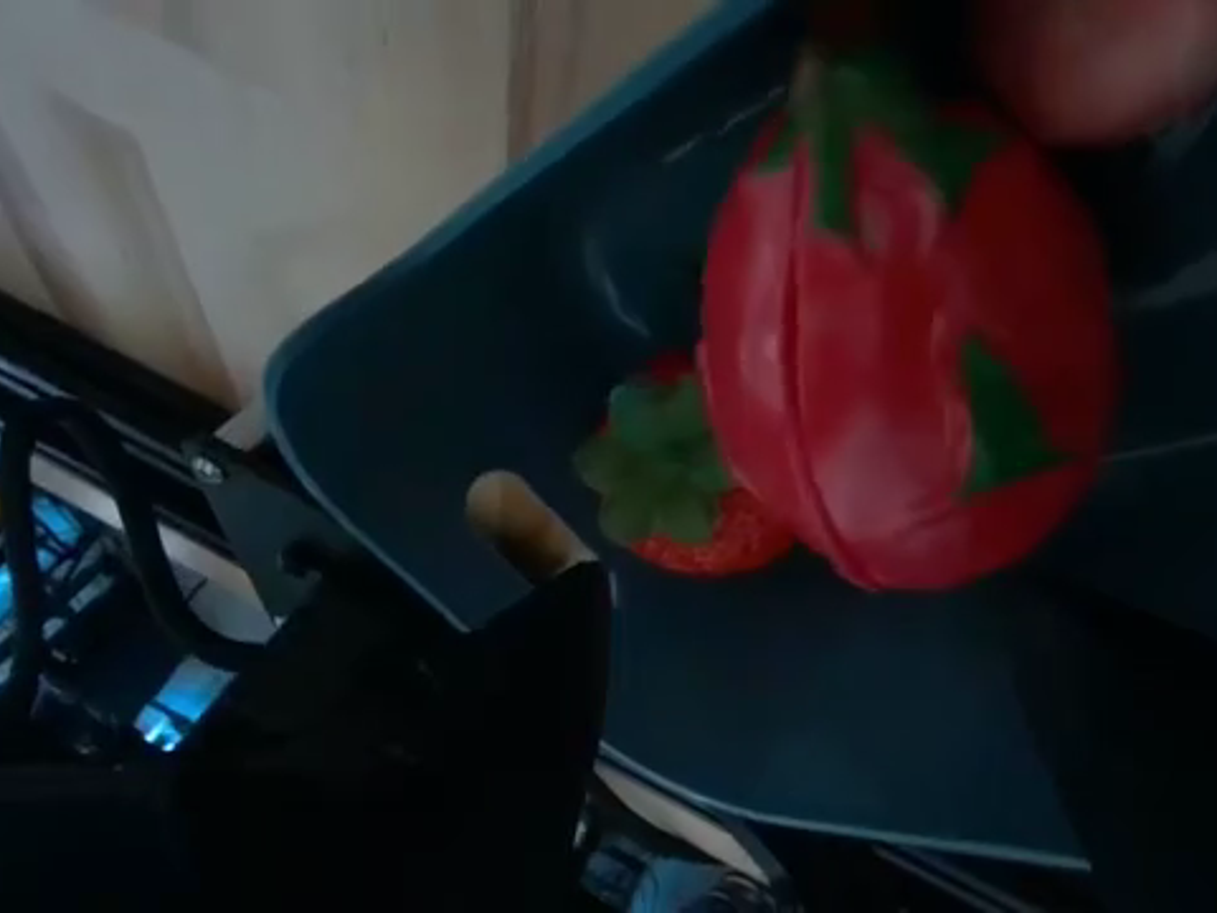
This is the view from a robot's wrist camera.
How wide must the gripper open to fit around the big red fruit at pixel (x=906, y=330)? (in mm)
47 millimetres, roughly.

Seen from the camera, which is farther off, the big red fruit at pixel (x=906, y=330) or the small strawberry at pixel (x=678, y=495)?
The small strawberry is further away.

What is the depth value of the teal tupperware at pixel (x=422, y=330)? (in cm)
Approximately 12.1 centimetres.

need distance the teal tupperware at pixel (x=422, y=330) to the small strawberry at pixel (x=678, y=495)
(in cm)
It comes to 4.5 centimetres.

